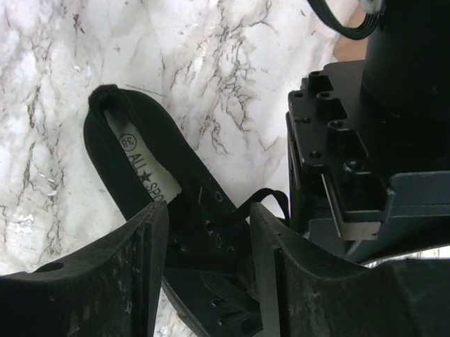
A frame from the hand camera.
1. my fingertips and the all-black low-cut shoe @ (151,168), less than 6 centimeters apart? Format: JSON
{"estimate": false}
